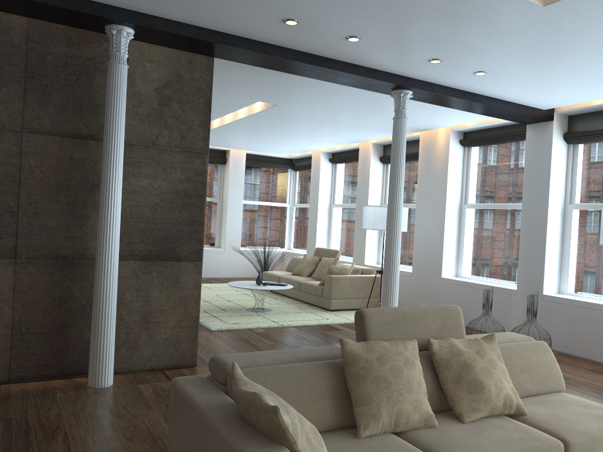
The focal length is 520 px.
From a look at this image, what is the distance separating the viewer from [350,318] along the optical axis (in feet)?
25.7

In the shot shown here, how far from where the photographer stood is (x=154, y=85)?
4.61 metres

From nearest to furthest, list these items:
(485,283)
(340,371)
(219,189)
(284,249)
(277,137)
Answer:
(340,371), (485,283), (277,137), (219,189), (284,249)

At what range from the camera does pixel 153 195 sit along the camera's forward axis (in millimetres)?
4643

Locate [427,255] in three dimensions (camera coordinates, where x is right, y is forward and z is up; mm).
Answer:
(2059, 8514, -485)

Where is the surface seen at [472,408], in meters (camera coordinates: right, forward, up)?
(0.93, 2.84, -0.99)

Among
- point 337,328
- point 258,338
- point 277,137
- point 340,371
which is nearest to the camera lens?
point 340,371

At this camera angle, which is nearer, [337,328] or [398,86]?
[398,86]

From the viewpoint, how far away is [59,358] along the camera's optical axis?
4315mm

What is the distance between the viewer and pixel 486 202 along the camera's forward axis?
26.2ft

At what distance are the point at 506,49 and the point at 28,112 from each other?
3.98m

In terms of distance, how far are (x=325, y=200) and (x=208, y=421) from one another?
969cm

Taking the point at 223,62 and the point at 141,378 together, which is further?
the point at 223,62

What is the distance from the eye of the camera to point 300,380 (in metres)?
2.61

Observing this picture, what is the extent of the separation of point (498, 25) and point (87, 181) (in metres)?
3.51

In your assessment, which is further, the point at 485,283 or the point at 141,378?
the point at 485,283

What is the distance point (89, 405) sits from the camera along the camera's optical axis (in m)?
3.79

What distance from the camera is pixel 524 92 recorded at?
578cm

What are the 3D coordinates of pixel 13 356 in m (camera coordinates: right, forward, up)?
(-2.29, 4.15, -1.04)

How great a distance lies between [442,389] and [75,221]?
10.4 feet

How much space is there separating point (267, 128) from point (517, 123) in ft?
13.1

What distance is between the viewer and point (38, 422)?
3.44 meters

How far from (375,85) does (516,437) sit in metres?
3.80
